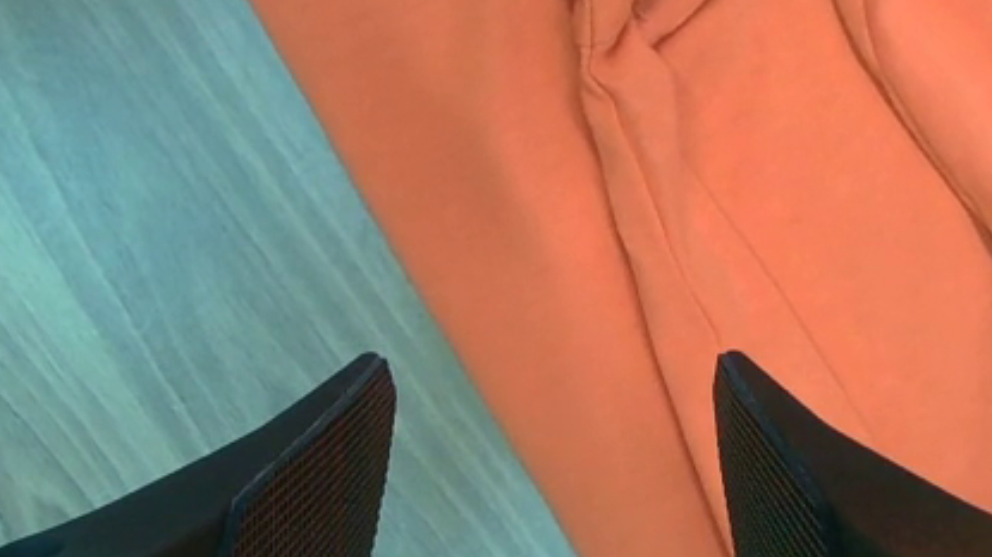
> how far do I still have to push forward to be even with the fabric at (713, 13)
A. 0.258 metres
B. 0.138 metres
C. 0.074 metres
B
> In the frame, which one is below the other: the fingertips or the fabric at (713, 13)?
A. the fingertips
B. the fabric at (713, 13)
A
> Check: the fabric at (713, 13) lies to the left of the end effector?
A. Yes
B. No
B
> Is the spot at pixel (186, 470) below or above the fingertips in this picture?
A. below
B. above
A
